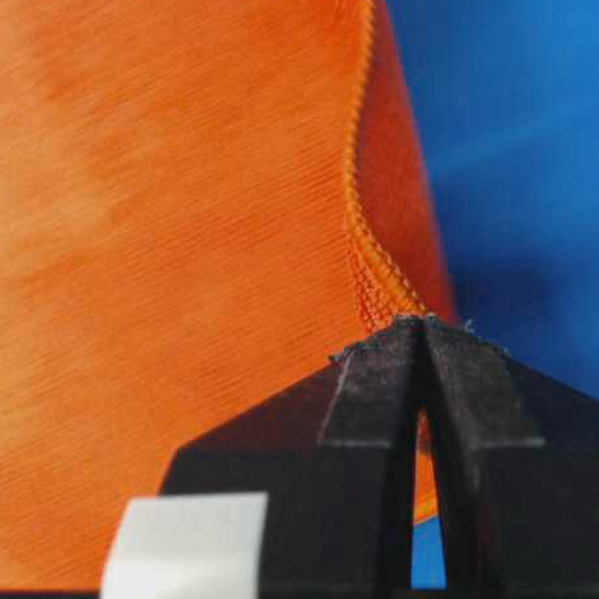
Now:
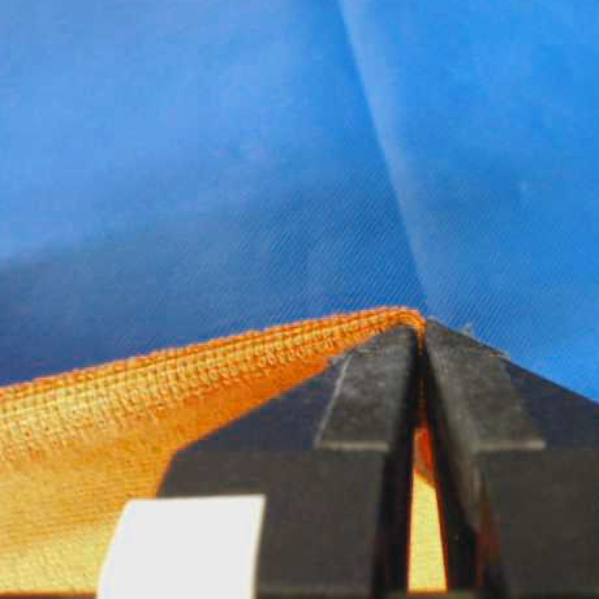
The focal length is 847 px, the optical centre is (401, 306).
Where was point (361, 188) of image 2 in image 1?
out of view
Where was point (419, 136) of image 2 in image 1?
out of view
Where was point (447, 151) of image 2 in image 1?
out of view
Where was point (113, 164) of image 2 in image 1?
out of view
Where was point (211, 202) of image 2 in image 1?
out of view
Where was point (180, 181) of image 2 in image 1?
out of view
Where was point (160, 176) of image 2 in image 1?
out of view
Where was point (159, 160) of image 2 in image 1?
out of view
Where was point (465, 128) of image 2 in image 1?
out of view
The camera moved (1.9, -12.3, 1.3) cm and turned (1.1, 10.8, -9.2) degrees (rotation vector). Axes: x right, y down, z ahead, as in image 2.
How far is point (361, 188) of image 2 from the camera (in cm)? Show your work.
In image 1: out of view, so can't triangulate
Depth ≈ 26.0 cm
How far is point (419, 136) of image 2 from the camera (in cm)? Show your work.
In image 1: out of view, so can't triangulate
Depth ≈ 26.5 cm
